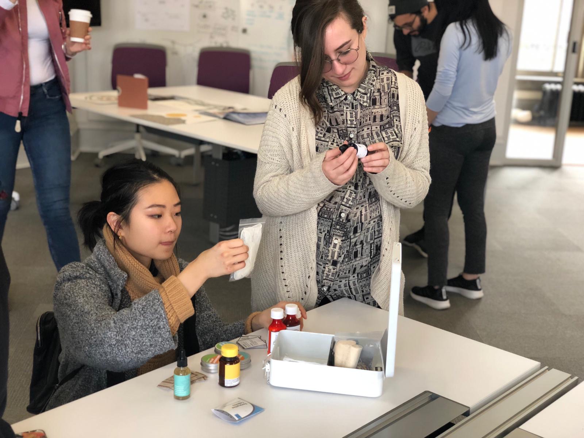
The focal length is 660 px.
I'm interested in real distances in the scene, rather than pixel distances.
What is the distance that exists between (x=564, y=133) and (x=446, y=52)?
12.9 ft

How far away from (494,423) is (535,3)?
5.75 meters

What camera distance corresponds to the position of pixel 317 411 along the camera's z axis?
4.12 feet

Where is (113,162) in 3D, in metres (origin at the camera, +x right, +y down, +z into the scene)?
(-1.58, -0.50, 5.80)

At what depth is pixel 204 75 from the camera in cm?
595

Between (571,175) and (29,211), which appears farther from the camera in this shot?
(571,175)

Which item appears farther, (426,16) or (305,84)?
(426,16)

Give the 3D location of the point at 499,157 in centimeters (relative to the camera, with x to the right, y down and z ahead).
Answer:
(207, -61, 655)

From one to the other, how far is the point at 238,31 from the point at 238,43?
0.34 feet

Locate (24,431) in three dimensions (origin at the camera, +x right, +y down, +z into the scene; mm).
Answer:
(-466, 372, 1144)

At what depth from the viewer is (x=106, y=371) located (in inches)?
58.1

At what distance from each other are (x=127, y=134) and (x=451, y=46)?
13.3ft

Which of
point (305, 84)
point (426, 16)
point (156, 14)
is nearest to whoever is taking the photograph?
point (305, 84)

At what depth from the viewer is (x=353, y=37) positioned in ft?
5.54

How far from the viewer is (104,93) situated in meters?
4.55

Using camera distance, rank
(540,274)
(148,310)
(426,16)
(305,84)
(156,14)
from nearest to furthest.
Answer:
1. (148,310)
2. (305,84)
3. (426,16)
4. (540,274)
5. (156,14)

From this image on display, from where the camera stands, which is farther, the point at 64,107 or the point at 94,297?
the point at 64,107

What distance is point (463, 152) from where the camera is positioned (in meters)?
3.19

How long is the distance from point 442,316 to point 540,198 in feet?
8.62

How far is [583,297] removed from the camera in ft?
11.9

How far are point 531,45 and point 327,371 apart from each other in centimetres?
578

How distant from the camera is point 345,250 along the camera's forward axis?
1.81m

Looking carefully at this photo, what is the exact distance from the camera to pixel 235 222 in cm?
393
